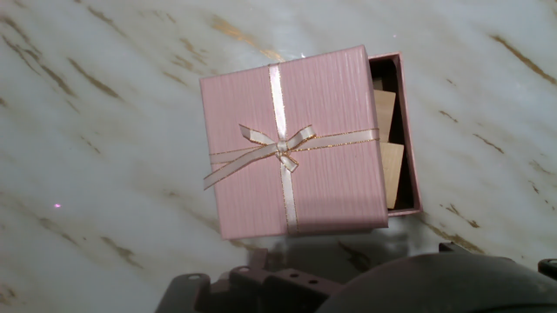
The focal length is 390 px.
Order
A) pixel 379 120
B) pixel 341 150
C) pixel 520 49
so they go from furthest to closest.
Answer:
pixel 520 49, pixel 379 120, pixel 341 150

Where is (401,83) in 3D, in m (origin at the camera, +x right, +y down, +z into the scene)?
(0.106, -0.067, 0.354)

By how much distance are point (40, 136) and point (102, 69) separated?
0.098 m

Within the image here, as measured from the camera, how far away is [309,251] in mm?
426

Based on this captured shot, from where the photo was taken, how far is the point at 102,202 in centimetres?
42.6

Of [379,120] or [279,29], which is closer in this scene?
[379,120]

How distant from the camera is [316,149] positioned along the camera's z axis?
1.095 ft

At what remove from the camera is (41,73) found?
42.3 centimetres

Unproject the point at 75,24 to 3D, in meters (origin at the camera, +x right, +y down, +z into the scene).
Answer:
(-0.223, -0.143, 0.422)

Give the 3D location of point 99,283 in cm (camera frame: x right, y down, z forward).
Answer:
(-20.0, 13.6, 42.8)

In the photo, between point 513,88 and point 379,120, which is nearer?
point 379,120

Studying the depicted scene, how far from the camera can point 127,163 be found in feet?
1.394

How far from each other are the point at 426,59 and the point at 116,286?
413mm

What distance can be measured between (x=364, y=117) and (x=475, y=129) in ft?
0.554

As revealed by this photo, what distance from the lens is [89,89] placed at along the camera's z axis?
423 mm

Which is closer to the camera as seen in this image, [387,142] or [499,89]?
[387,142]

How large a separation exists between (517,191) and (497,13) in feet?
0.626

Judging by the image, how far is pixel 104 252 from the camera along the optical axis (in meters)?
0.427

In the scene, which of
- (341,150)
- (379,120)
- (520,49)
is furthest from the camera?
(520,49)

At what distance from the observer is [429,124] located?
0.421m

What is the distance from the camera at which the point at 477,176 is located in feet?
1.385

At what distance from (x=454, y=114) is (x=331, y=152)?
173mm

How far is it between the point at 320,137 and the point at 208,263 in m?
0.197
